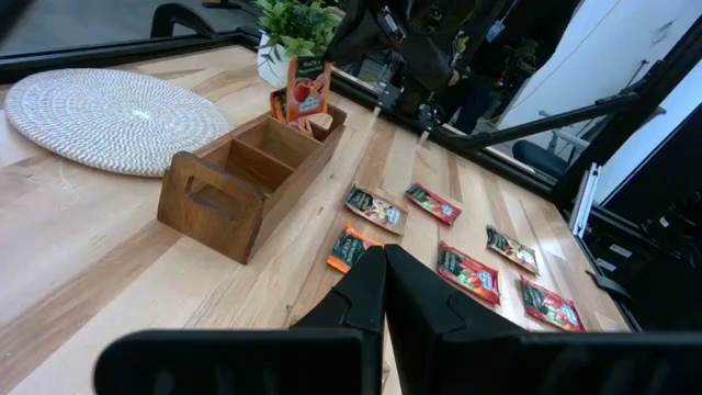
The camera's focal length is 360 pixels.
side shift to align with the red tea sachet at (x=462, y=269) = 10.9 cm right
the brown wooden three-compartment tray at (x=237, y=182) left-right offset relative to the gripper = 9.0 cm left
approach-axis distance from the jaw tips to the brown wooden three-compartment tray = 13.8 cm
remaining gripper advance to the red tea sachet at (x=462, y=269) = 24.5 cm
Tool tip up/down in camera frame to the red tea sachet at (x=462, y=269) = Down
